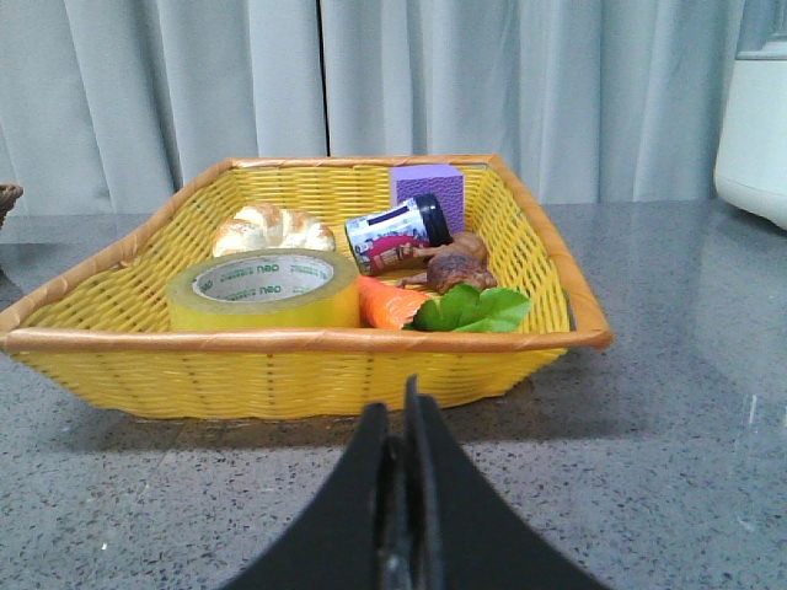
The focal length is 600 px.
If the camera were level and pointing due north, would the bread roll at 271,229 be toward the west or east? west
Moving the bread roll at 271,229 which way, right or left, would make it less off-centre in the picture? right
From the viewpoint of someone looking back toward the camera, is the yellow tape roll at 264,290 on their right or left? right
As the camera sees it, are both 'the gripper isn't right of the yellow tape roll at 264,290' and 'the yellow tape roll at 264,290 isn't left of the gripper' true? no
